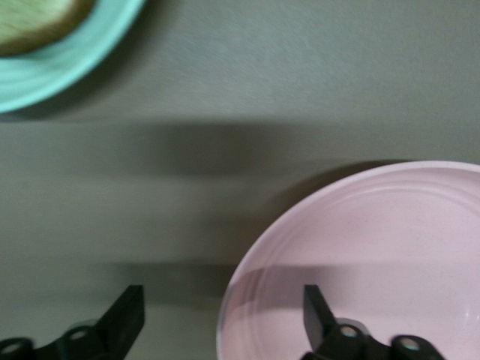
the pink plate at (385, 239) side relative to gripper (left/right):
right
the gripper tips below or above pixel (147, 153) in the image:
below
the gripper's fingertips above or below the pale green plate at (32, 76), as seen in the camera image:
below
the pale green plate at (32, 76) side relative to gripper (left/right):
left
